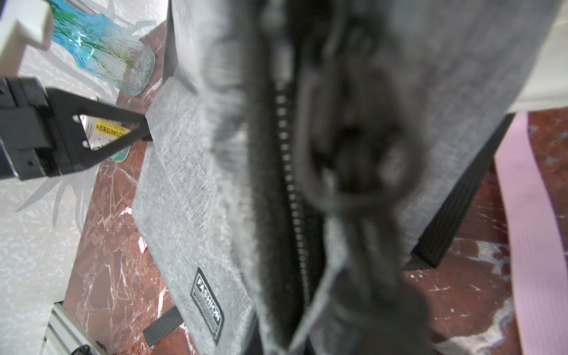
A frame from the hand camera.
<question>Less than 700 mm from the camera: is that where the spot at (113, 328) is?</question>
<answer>yes</answer>
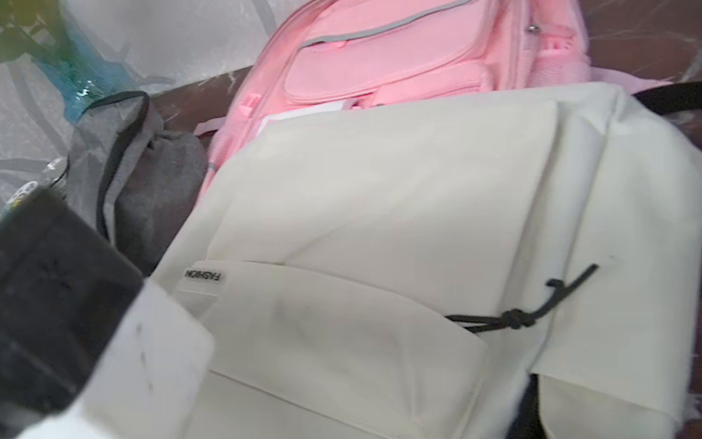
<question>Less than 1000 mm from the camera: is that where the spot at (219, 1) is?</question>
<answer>yes</answer>
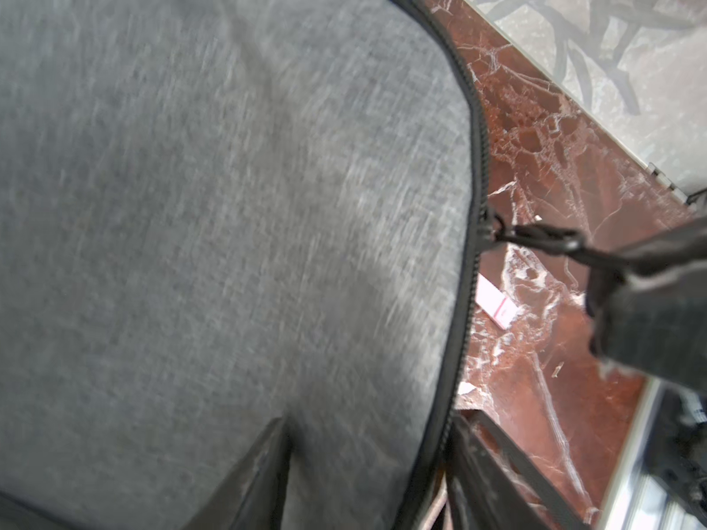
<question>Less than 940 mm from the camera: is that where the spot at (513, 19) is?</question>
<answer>yes</answer>
